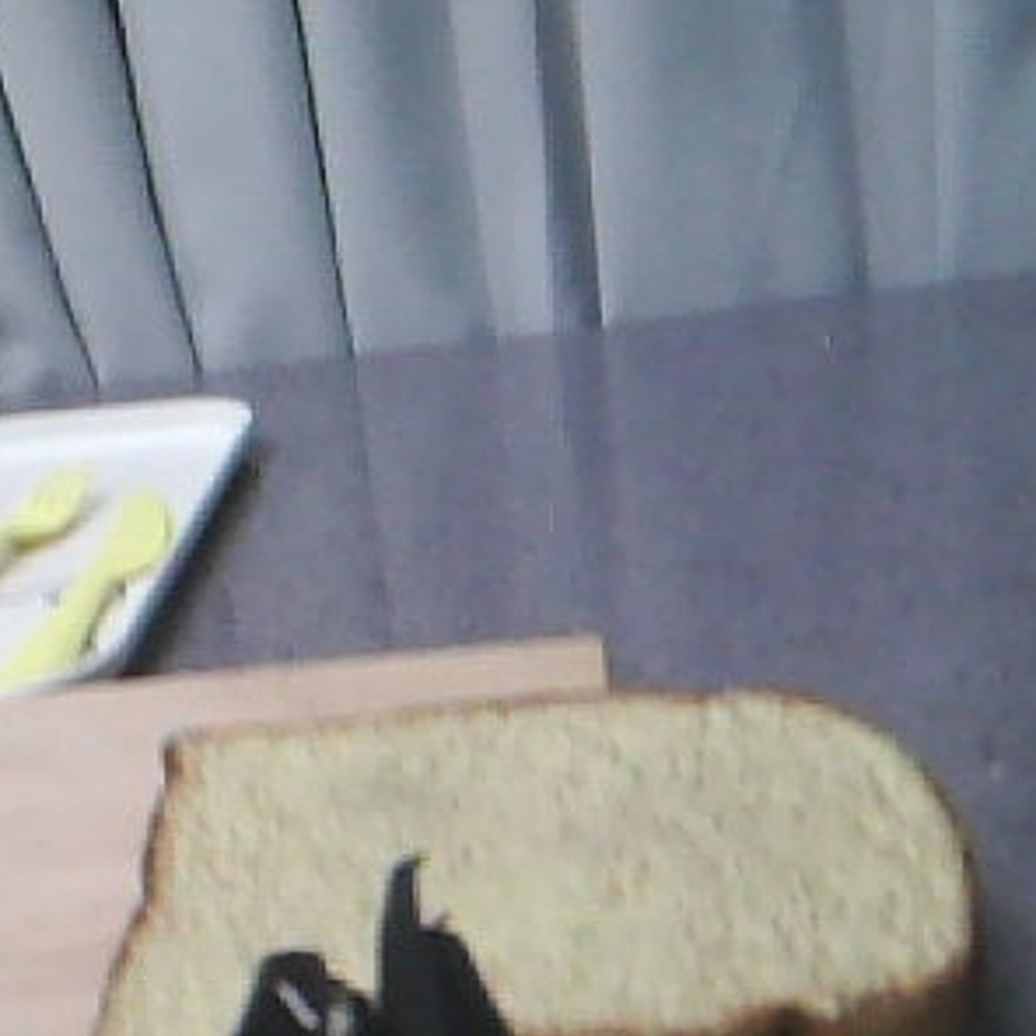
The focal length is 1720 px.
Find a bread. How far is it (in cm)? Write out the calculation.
Pixel: (701, 890)
Edges: (114, 969), (968, 886)
Size in pixels = √((968 − 114)² + (969 − 886)²) = 858 px
Actual size ≈ 13.7 cm
Depth = focal length × actual size / size in pixels = 1720 × 13.7 / 858 = 27.5 cm
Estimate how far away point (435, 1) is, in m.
0.728
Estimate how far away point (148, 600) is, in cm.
49.7
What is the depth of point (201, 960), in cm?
27.9
